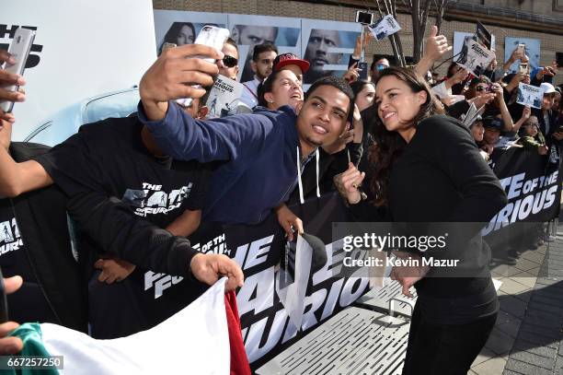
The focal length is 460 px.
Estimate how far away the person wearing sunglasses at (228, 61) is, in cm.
391.2
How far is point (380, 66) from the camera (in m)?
6.281
